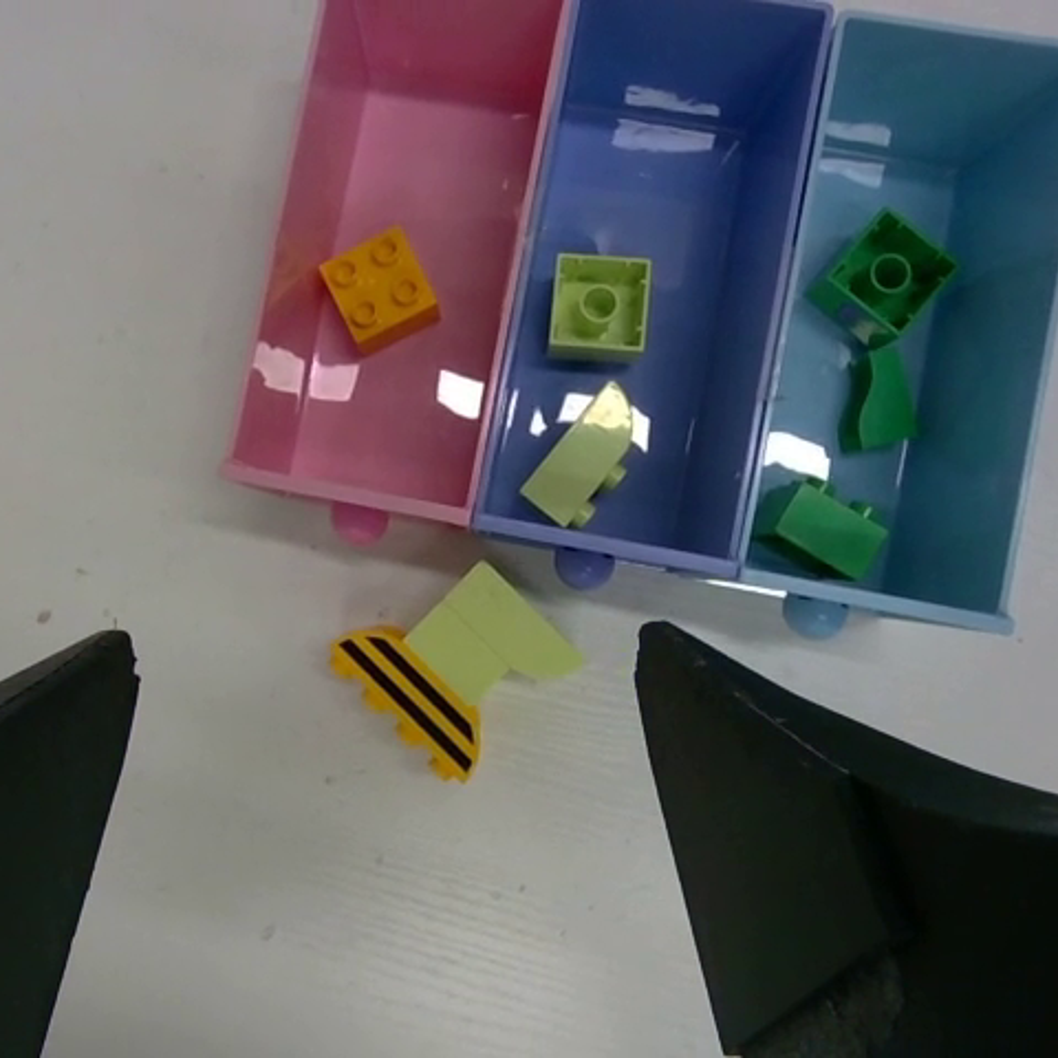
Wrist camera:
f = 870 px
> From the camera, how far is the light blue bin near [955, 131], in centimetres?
The camera is 28.5 centimetres from the light blue bin near [955, 131].
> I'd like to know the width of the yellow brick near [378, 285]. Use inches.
I'd estimate 1.3 inches.
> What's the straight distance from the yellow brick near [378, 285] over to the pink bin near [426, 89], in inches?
~3.2 inches
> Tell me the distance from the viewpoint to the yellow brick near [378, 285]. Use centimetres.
Roughly 30.3 centimetres from the viewpoint.
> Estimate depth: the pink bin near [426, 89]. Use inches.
12.6 inches or so.
